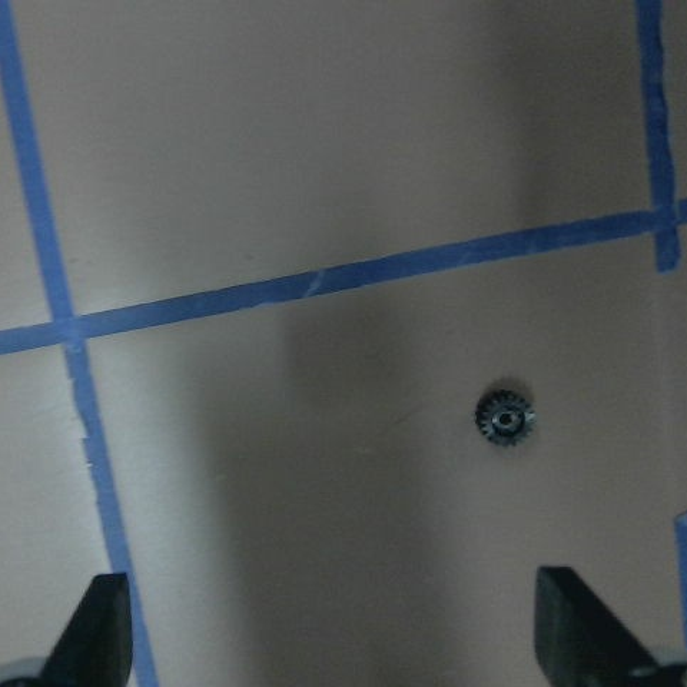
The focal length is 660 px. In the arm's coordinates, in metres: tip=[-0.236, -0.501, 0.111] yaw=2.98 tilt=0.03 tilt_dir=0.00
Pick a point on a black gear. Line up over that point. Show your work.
Black gear: pixel (504, 415)
Going straight down, the gripper lands at: (317, 447)
Error right in the picture ≈ 0.078 m
Error up in the picture ≈ 0.014 m
Picture right, in the arm's axes = (cos(yaw), sin(yaw)) = (cos(2.98), sin(2.98)) = (-0.987, 0.161)
Picture up, in the arm's axes = (-sin(yaw), cos(yaw)) = (-0.161, -0.987)
Move = error right × picture right + error up × picture up = 0.078 × (-0.987, 0.161) + 0.014 × (-0.161, -0.987) = (-0.079, -0.001) m
New position = tip + move = (-0.236, -0.501) + (-0.079, -0.001) = (-0.315, -0.502) m
Distance to move = √((-0.079)² + (-0.001)²) = 0.079 m
Lined up already (within 0.02 m)? 0.079 ≥ 0.02, so no
